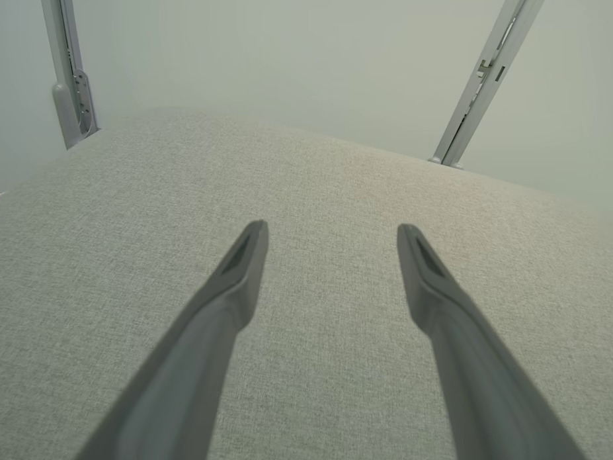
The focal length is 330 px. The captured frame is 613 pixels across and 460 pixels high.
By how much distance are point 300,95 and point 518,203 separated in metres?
0.575

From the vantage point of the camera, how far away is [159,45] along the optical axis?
77.7 cm

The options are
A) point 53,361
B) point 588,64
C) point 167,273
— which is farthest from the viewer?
point 588,64

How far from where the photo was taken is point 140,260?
262mm

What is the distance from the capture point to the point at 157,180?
13.41 inches

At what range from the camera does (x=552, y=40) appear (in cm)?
65.6

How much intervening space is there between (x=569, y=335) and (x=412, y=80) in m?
0.668

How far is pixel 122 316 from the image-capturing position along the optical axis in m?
0.229

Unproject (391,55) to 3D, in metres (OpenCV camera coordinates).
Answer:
(0.200, -0.413, 0.727)

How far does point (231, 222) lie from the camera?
30.7 cm

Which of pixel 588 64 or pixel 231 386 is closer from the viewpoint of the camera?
pixel 231 386

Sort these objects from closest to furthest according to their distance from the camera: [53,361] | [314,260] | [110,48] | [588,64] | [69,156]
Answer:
[53,361], [314,260], [69,156], [588,64], [110,48]

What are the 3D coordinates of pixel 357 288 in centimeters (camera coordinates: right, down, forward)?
(4.4, 5.0, 27.5)

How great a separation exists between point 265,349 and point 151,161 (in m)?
0.256

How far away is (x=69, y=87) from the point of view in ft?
2.527

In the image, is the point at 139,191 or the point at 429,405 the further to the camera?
the point at 139,191

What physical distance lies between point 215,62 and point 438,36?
535mm

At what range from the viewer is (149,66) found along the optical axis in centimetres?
81.3

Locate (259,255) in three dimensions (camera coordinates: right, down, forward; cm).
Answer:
(-1.3, 0.7, 9.4)

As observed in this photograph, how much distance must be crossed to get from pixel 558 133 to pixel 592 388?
776 mm

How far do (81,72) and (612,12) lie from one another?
1274 mm

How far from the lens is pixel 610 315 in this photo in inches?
11.98

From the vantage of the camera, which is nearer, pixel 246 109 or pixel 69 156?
pixel 69 156
